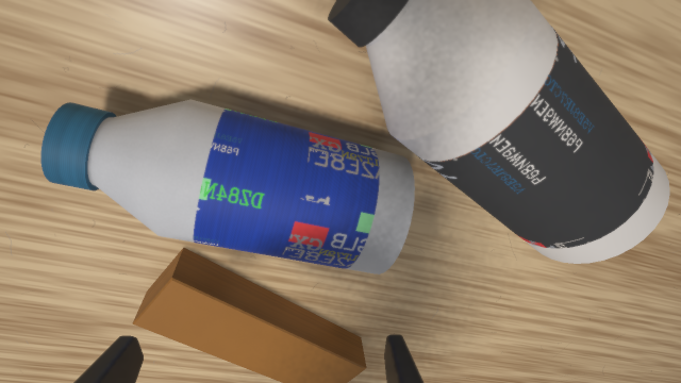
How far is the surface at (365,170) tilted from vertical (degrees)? 27°.
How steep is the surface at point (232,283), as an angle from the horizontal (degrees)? 90°.
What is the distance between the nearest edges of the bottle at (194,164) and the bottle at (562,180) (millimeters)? 5 mm.
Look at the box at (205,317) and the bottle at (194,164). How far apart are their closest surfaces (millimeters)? 35 mm.
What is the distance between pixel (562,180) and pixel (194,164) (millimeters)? 123 mm.
